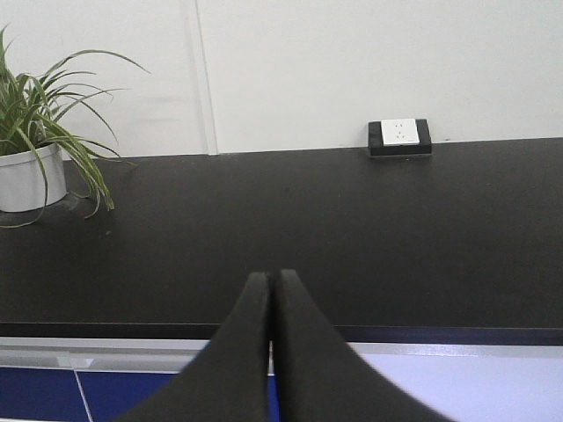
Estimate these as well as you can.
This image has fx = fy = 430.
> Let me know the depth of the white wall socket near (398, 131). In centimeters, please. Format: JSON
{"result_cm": 109.7}
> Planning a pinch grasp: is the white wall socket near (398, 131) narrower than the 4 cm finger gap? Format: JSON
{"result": false}
